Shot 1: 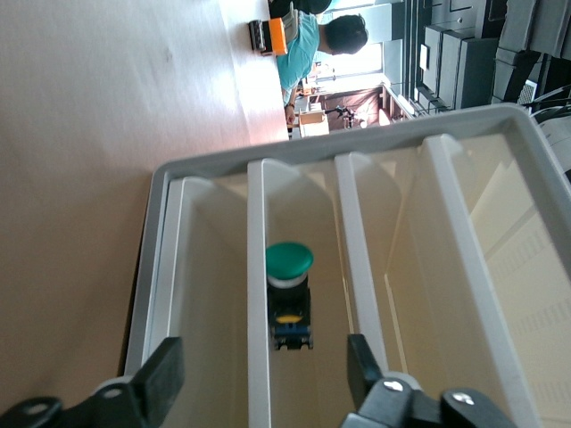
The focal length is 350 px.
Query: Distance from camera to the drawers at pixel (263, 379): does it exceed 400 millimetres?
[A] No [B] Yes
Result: A
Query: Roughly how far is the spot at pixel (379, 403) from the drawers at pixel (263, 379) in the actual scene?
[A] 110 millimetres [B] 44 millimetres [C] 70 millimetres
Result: A
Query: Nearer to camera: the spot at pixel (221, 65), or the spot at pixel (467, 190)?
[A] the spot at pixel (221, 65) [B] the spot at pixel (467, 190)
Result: B
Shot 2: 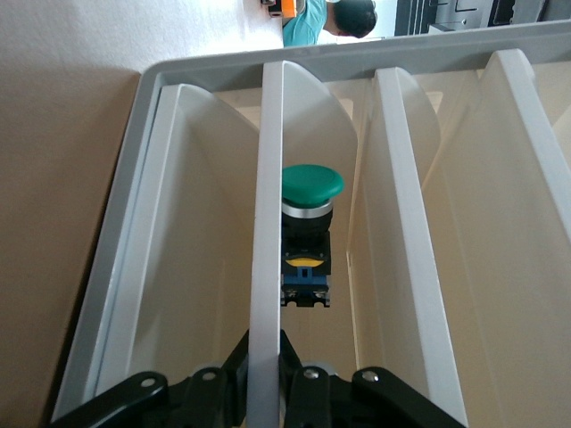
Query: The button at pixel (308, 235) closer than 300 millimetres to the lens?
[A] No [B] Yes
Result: B
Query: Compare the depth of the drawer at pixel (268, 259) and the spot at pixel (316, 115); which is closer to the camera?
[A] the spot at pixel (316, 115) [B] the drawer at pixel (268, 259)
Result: B
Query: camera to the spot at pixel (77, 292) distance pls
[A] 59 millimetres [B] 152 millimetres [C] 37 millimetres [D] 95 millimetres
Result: B
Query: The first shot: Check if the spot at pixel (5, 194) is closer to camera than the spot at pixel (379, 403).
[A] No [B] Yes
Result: A
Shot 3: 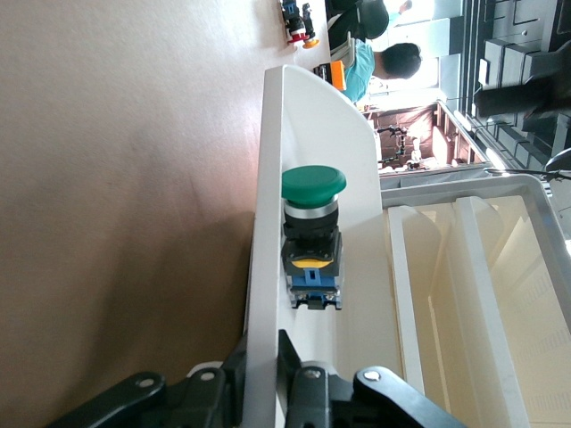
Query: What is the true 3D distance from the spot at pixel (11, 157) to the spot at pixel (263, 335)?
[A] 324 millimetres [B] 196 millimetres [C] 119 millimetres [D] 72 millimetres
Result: C
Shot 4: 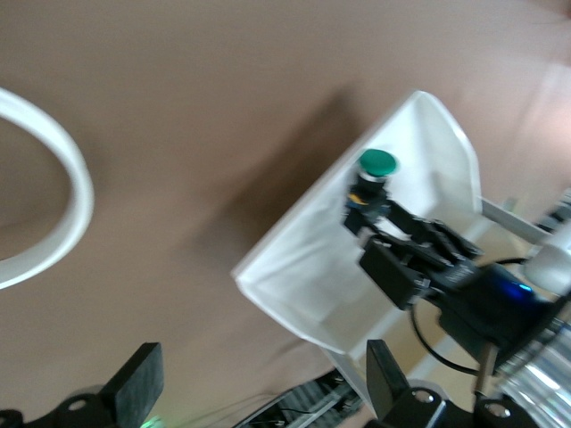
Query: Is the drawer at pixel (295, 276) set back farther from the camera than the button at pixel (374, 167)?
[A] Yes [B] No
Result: A
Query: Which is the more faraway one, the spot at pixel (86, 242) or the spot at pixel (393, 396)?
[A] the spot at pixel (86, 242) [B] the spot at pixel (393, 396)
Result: A
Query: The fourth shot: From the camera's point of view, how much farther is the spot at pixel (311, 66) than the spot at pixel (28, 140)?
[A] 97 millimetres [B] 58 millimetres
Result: A
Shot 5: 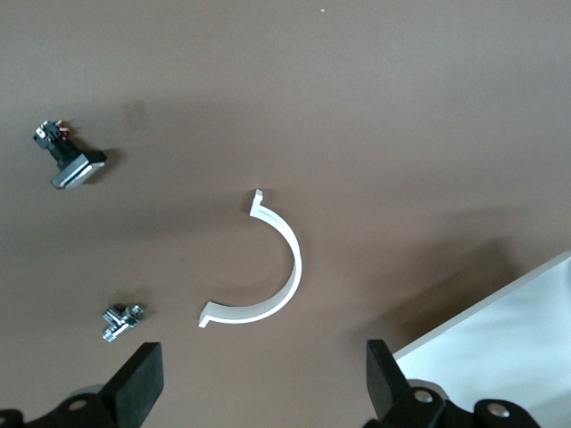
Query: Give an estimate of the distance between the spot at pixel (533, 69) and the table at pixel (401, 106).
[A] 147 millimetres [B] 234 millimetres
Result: A
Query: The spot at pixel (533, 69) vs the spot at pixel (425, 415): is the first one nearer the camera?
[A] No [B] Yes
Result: A
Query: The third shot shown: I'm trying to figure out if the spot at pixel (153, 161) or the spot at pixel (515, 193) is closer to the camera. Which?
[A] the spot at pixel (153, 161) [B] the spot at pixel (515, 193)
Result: A
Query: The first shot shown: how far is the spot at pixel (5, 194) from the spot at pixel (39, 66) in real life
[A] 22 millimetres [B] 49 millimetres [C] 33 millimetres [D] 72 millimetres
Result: D
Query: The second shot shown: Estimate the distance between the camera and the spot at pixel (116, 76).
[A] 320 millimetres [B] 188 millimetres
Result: B
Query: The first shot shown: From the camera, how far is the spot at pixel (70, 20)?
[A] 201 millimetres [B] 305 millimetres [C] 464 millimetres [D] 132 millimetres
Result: A
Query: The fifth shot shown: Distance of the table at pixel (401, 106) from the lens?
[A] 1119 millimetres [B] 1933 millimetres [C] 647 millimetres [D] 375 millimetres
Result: D
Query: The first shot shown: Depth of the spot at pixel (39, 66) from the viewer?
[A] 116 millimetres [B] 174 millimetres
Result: B
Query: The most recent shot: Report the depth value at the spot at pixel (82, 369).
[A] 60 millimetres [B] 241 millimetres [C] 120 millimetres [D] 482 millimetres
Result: D
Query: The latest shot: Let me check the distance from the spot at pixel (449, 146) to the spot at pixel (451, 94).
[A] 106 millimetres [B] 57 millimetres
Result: B
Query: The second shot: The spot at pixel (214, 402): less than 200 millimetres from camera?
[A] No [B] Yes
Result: B
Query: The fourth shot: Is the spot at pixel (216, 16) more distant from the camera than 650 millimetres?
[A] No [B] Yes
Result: A
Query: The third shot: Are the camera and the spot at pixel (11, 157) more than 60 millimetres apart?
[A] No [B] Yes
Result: B
